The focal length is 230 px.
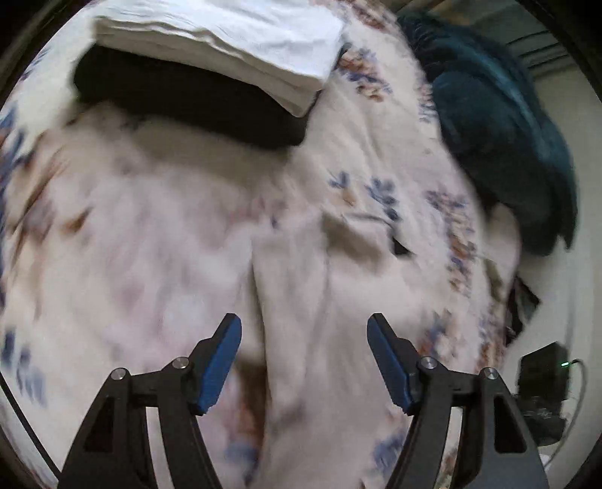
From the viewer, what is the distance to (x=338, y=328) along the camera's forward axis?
0.737ft

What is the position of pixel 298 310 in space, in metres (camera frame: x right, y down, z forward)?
(-0.008, 0.052, 0.203)

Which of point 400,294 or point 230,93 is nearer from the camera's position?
point 230,93

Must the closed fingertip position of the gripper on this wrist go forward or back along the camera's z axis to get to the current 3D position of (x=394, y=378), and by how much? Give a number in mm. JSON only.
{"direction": "back", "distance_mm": 58}

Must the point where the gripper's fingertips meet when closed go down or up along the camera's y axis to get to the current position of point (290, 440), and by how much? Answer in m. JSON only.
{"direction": "down", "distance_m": 0.151}

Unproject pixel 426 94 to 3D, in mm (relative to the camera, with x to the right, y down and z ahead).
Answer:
(318, -421, 436)

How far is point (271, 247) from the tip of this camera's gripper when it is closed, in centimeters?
8.6

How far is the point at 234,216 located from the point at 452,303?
402mm

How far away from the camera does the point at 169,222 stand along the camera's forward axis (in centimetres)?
15.6

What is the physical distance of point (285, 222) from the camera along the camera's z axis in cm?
21.1

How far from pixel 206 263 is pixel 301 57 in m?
0.19

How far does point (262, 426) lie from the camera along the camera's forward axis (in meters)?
0.17

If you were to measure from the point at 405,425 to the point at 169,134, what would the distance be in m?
0.49

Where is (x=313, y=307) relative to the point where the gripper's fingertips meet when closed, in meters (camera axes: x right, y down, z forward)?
(0.006, 0.016, 0.082)

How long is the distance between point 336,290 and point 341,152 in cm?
16.6

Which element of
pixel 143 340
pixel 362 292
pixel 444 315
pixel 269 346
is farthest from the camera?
pixel 444 315

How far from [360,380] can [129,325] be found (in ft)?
0.78

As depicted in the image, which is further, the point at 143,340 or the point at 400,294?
the point at 400,294

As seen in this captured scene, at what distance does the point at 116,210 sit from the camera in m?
0.13

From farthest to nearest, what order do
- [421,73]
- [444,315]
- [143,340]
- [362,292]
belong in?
[421,73]
[444,315]
[362,292]
[143,340]

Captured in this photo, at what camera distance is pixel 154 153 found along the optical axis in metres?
0.15

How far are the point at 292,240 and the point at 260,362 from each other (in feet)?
0.37

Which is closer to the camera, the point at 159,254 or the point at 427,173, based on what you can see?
the point at 159,254

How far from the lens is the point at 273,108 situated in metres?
0.17

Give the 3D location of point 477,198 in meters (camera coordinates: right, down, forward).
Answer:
(0.484, -0.156, 0.506)

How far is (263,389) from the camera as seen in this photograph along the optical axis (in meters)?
0.17

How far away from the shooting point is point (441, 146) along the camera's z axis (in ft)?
1.38
